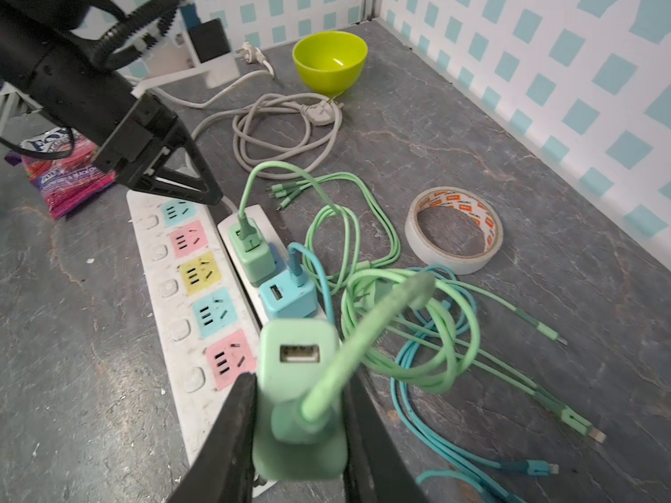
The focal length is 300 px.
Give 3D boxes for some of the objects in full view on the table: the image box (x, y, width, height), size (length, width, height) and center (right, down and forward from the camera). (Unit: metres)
masking tape roll: [405, 187, 98, 88]; [0.097, 0.092, 0.023]; [0.123, -0.023, 0.337] m

